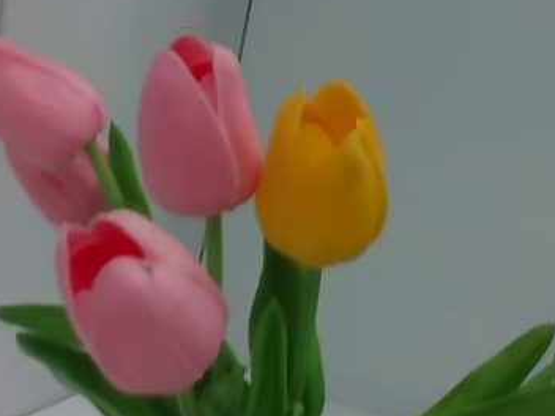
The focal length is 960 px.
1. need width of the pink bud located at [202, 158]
Around 3.0 centimetres
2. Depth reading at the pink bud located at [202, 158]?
Around 24.7 centimetres
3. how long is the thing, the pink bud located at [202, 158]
Around 4.7 centimetres
